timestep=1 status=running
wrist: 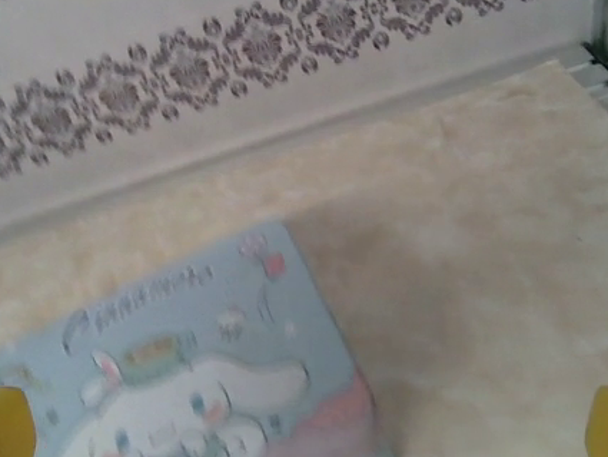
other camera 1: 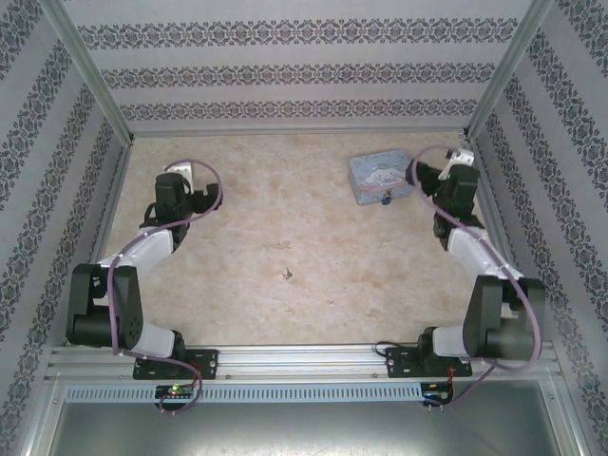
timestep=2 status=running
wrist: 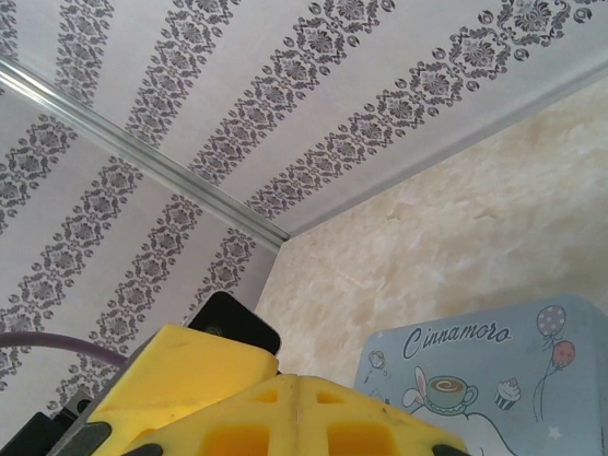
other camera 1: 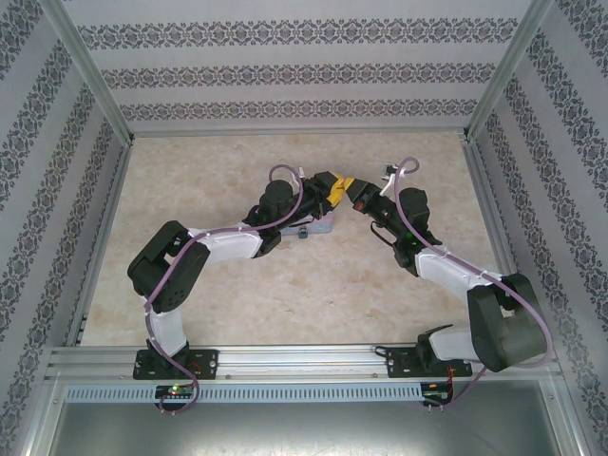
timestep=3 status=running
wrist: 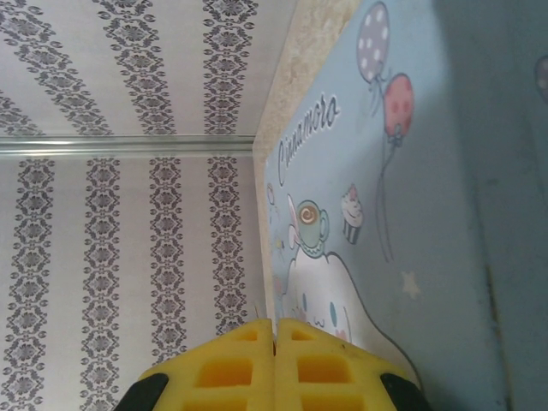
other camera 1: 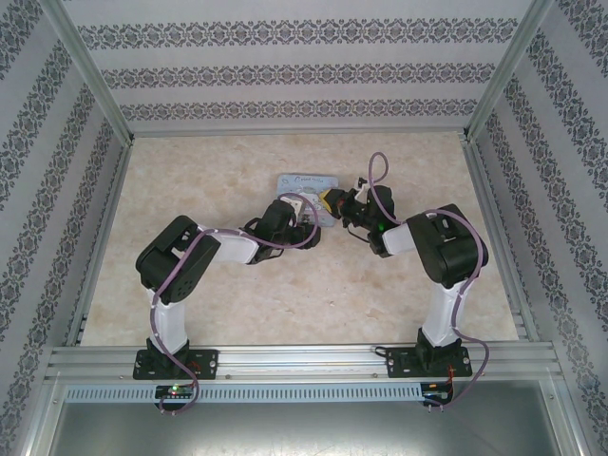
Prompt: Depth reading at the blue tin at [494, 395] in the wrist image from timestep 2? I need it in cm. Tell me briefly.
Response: Around 22.5 cm.

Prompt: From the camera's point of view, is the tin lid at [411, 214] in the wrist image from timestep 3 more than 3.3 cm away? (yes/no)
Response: yes

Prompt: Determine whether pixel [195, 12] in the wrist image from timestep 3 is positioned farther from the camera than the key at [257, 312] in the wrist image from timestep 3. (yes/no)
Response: no

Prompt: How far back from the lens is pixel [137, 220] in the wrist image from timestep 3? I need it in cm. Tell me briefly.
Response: I'd say 74.8 cm.

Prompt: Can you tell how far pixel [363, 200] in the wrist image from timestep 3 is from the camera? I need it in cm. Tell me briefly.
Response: Depth: 8.9 cm.

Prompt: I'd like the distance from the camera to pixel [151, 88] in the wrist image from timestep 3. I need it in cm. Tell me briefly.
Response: The depth is 59.5 cm.

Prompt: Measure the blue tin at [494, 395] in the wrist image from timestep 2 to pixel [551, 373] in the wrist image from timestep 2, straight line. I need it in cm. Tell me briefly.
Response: Estimated: 3.2 cm.

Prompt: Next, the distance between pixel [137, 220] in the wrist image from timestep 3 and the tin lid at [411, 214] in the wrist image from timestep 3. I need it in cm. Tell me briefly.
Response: I get 75.6 cm.

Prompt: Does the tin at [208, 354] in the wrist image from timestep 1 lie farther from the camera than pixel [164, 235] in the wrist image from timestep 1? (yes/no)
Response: no

